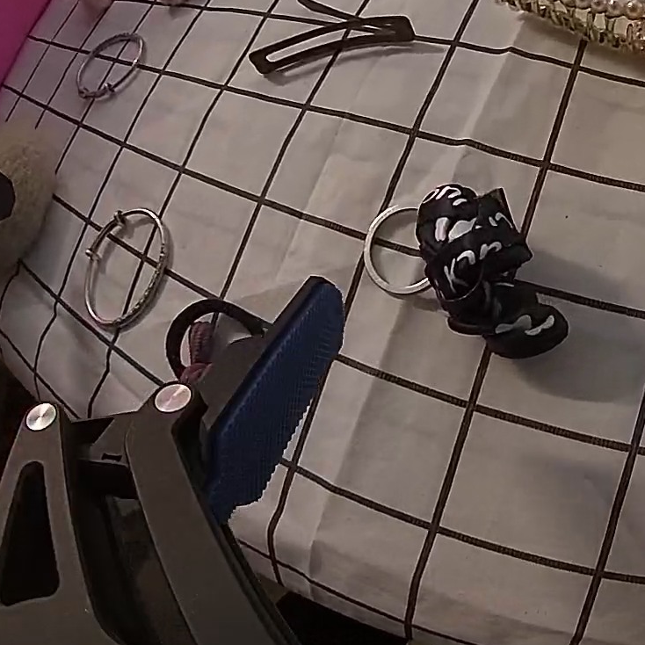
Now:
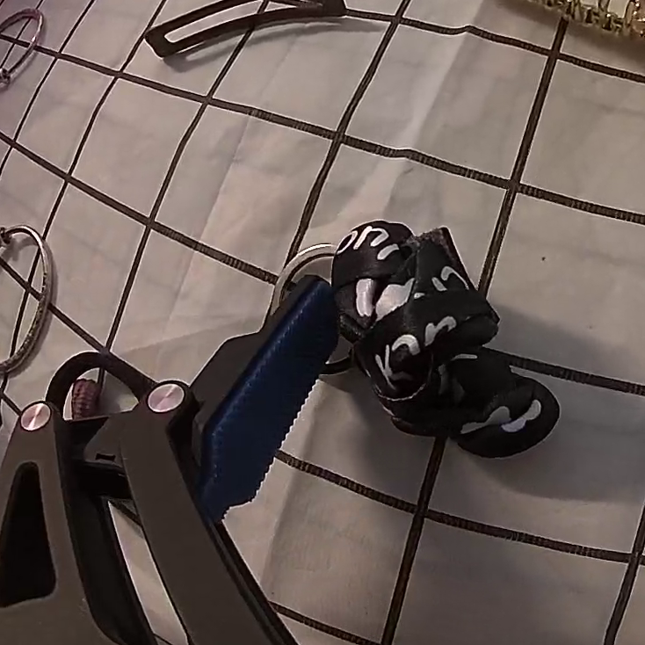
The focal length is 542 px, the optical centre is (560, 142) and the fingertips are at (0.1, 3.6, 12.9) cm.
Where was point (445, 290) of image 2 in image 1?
[496, 226]
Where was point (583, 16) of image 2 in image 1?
[597, 37]
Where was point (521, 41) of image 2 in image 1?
[551, 58]
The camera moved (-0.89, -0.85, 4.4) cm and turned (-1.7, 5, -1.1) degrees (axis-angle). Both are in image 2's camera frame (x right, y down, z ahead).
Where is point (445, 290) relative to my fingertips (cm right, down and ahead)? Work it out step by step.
Match in image 1: (496, 226)
Lens distortion: small
Corrected for the turn = (496, 226) rotated by (1.7, -5, 1.1) degrees = (446, 209)
Parallax in y = 209 - 290 = -81 px
Pixels from centre = 209 - 142 = 67 px
Depth = (focal length · move down - pixels from centre · move ahead) / parallax = (542 · (-0.85) - 67 · 4.4) / (-81) = (-460.7 - 294.8) / (-81) = -755.5 / (-81) = 9.3 cm
Right of the camera = (x - centre x) · depth / focal length = (445 - 560) · 9.3 / 542 = -2.0 cm
Down from the camera = (y - centre y) · depth / focal length = (290 - 142) · 9.3 / 542 = 2.5 cm
Offset = (right, down, depth) - fingertips = (-2.0, 2.5, 9.3) - (0.1, 3.6, 12.9) = (-2.1, -1.1, -3.6) cm
Would the fingertips close on that exact spot? no
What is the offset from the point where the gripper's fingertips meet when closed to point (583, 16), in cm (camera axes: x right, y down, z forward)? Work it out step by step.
Match in image 1: (597, 37)
Lens distortion: small
Corrected for the turn = (597, 37) rotated by (1.7, -5, 1.1) degrees = (552, 21)
Parallax in x = 552 - 583 = -31 px
Pixels from centre = 552 - 560 = -8 px
Depth = (focal length · move right - pixels from centre · move ahead) / parallax = (542 · (-0.89) - (-8) · 4.4) / (-31) = (-482.38 - (-35.2)) / (-31) = -447.18 / (-31) = 14.4 cm
Right of the camera = (x - centre x) · depth / focal length = (583 - 560) · 14.4 / 542 = 0.6 cm
Down from the camera = (y - centre y) · depth / focal length = (16 - 142) · 14.4 / 542 = -3.3 cm
Offset = (right, down, depth) - fingertips = (0.6, -3.3, 14.4) - (0.1, 3.6, 12.9) = (0.5, -6.9, 1.5) cm
Would the fingertips close on that exact spot? no
